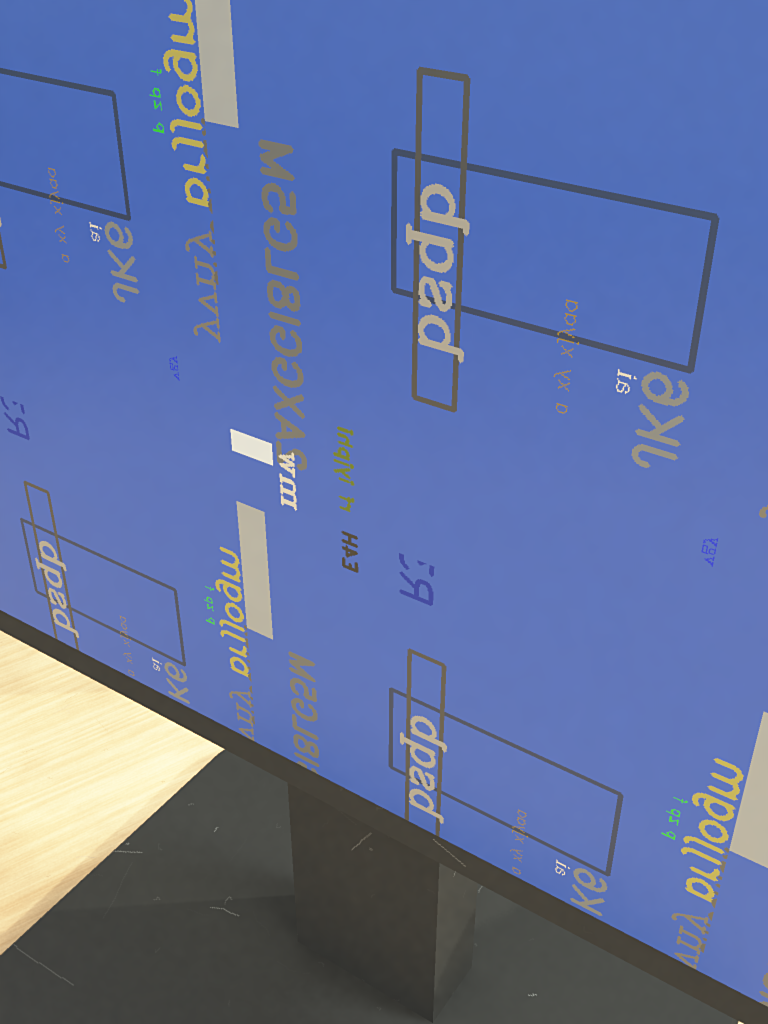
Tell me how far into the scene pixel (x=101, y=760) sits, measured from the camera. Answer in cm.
49.1
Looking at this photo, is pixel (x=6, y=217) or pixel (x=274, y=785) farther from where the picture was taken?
pixel (x=274, y=785)
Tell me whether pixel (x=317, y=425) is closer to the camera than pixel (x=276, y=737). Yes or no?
Yes
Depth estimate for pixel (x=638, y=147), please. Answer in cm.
19.3
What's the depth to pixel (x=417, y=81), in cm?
21.1
